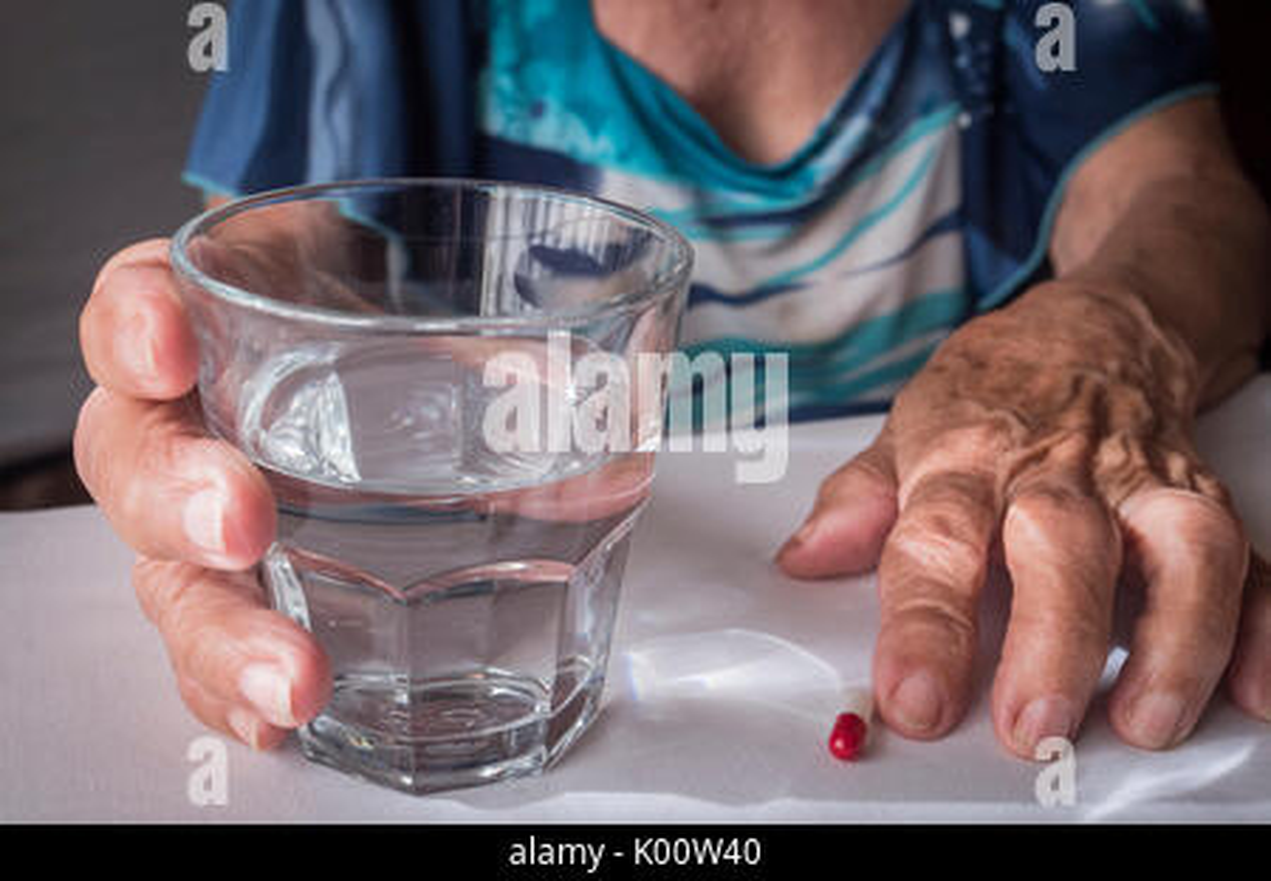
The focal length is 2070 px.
* **the drinking glass width:** 7cm
* **est. distance the glass base at pixel (450, 729) to the drinking glass at pixel (439, 447):** 5cm
* **the glass base major axis length:** 5cm
